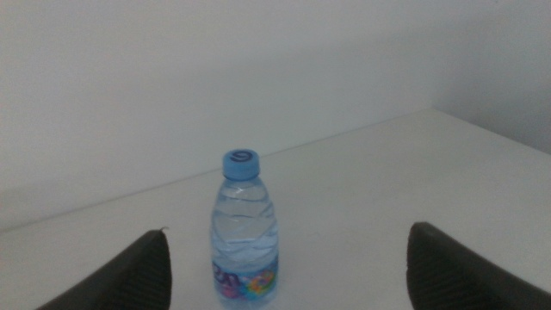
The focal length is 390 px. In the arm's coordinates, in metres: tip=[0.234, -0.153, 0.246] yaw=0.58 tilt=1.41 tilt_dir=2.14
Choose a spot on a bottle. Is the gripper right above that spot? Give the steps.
Bottle: at (245, 233)
Where the gripper would land: below the image
Error right in the image ~ -0.025 m
Error up in the image ~ 0.167 m
Image right, in the arm's axes = (cos(yaw), sin(yaw)) = (cos(0.58), sin(0.58)) = (0.836, 0.548)
Image up, in the arm's axes = (-sin(yaw), cos(yaw)) = (-0.548, 0.836)
Move = error right * image right + error up * image up = -0.025 * (0.836, 0.548) + 0.167 * (-0.548, 0.836) = (-0.112, 0.126) m
New position = tip + move = (0.234, -0.153) + (-0.112, 0.126) = (0.122, -0.027) m
Length of the move = sqrt((-0.112)**2 + 0.126**2) = 0.169 m
Lined up (within 0.02 m)? 0.169 >= 0.02, so no
